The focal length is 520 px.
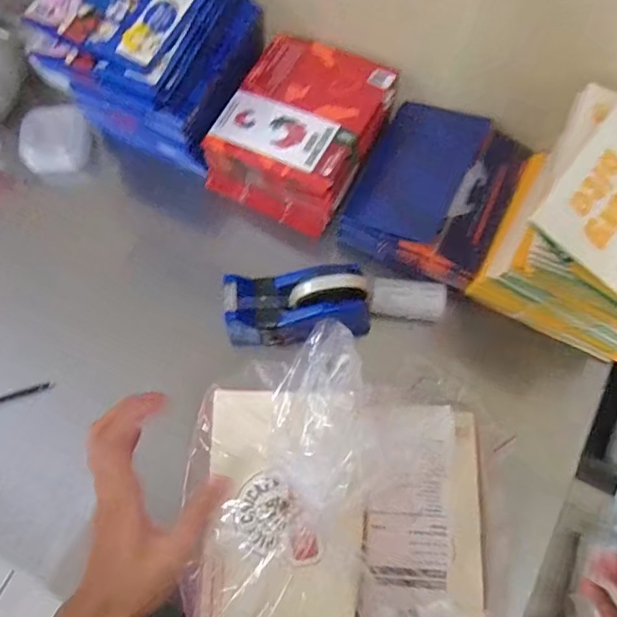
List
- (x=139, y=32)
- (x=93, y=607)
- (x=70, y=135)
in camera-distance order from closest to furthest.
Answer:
(x=93, y=607) < (x=139, y=32) < (x=70, y=135)

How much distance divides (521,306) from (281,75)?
1.218 ft

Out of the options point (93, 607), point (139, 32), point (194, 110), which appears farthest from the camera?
point (194, 110)

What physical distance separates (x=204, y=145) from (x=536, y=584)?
58.6cm

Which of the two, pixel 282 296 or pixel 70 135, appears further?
pixel 70 135

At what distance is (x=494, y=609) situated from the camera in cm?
53.5

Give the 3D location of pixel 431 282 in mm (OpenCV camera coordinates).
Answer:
(140, -30, 594)

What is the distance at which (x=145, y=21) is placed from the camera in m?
0.517

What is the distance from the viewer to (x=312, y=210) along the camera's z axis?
60.1 cm

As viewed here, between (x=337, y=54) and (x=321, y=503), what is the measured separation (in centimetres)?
48.8

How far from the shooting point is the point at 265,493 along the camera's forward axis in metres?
0.388

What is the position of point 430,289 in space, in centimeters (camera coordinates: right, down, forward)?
(13.7, -2.1, 58.5)

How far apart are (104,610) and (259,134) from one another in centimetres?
46.2

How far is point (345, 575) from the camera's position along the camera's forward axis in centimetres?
37.9

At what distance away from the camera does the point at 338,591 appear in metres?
0.375

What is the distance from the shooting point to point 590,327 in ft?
1.743

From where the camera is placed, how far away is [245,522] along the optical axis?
15.06 inches

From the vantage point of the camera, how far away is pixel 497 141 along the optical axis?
1.939 ft

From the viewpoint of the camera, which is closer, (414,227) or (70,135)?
(414,227)

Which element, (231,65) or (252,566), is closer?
(252,566)

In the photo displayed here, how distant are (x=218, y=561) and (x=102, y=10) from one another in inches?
20.54

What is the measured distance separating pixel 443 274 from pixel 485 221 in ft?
0.240

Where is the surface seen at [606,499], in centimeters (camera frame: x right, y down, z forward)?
(32.0, 20.5, 56.0)
